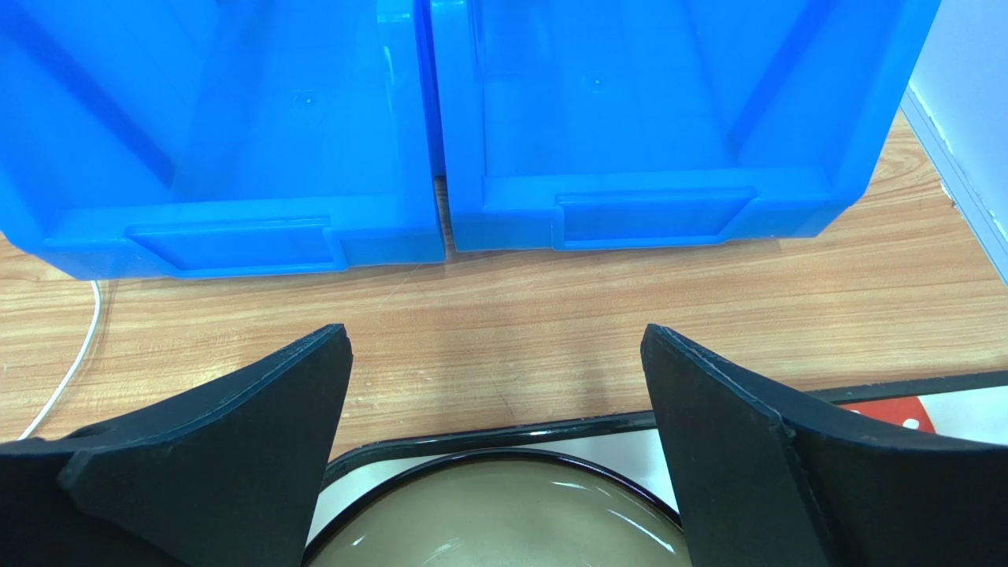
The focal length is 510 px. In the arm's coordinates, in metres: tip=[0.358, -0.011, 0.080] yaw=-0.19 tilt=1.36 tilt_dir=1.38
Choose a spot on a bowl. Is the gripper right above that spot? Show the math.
Bowl: at (509, 520)
Going straight down, the gripper lands at: (499, 398)
Gap right in the image ≈ 0.003 m
Gap up in the image ≈ -0.048 m
Image right, in the arm's axes = (cos(yaw), sin(yaw)) = (cos(-0.19), sin(-0.19)) = (0.982, -0.189)
Image up, in the arm's axes = (-sin(yaw), cos(yaw)) = (0.189, 0.982)
Move = gap right * image right + gap up * image up = 0.003 * (0.982, -0.189) + (-0.048) * (0.189, 0.982) = (-0.006, -0.048) m
New position = tip + move = (0.358, -0.011) + (-0.006, -0.048) = (0.352, -0.059) m
Distance to move = sqrt((-0.006)^2 + (-0.048)^2) = 0.048 m
Lined up (within 0.02 m)? 0.048 >= 0.02, so no
